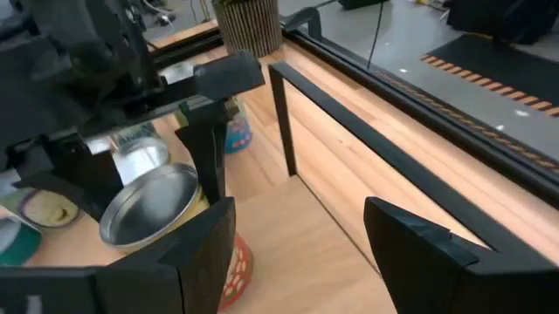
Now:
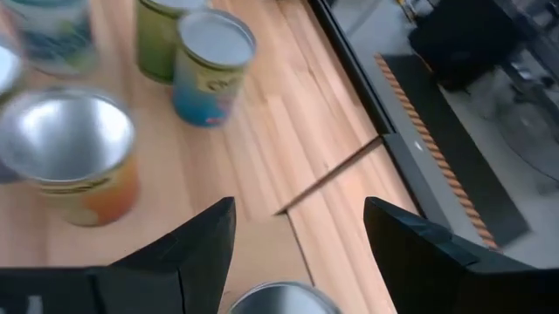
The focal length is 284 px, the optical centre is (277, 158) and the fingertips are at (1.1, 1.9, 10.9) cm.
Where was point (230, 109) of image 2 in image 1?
[250, 132]
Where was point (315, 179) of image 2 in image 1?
[334, 153]
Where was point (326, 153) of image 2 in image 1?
[338, 134]
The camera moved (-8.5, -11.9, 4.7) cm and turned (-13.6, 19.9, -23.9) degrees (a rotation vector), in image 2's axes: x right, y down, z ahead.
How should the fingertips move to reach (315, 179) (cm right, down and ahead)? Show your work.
In image 1: (334, 153)
Lens distortion: small
With the camera's turn undone = (334, 153) rotated by (13.6, -19.9, 23.9) degrees = (248, 89)
Disparity in y = 89 - 179 = -90 px
Pixels from centre = 89 - 158 = -69 px
Depth = (focal length * move down - pixels from centre * move ahead) / disparity = (284 * (-11.9) - (-69) * 4.7) / (-90) = (-3379.6 - (-324.3)) / (-90) = -3055.3 / (-90) = 33.9 cm
Right of the camera = (x - centre x) * depth / focal length = (315 - 277) * 33.9 / 284 = 4.5 cm
Down from the camera = (y - centre y) * depth / focal length = (179 - 158) * 33.9 / 284 = 2.5 cm
Offset = (right, down, depth) - fingertips = (4.5, 2.5, 33.9) - (1.1, 1.9, 10.9) = (3.4, 0.6, 23.0) cm
Would closing now pinch that exact spot? no
